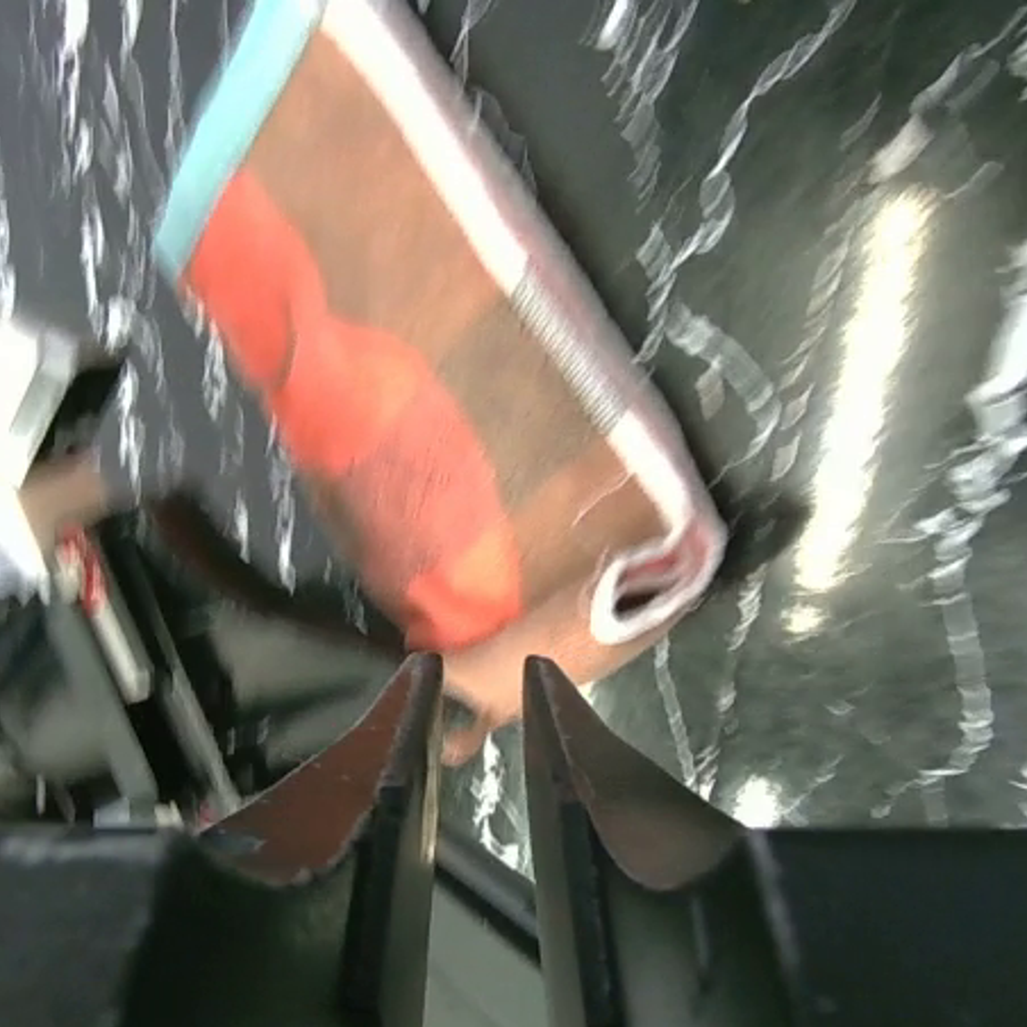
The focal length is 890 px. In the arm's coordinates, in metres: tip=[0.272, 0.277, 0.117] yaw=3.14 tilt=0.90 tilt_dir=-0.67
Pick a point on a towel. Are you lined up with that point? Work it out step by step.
Towel: pixel (489, 455)
Where the gripper would land if lowered straight down: (784, 523)
Error right in the image ≈ -0.081 m
Error up in the image ≈ 0.007 m
Image right, in the arm's axes = (cos(yaw), sin(yaw)) = (cos(3.14), sin(3.14)) = (-1.000, 0.002)
Image up, in the arm's axes = (-sin(yaw), cos(yaw)) = (-0.002, -1.000)
Move = error right × image right + error up × image up = -0.081 × (-1.000, 0.002) + 0.007 × (-0.002, -1.000) = (0.081, -0.007) m
New position = tip + move = (0.272, 0.277) + (0.081, -0.007) = (0.353, 0.270) m
Length of the move = √(0.081² + (-0.007)²) = 0.081 m
Lined up (within 0.02 m)? 0.081 ≥ 0.02, so no
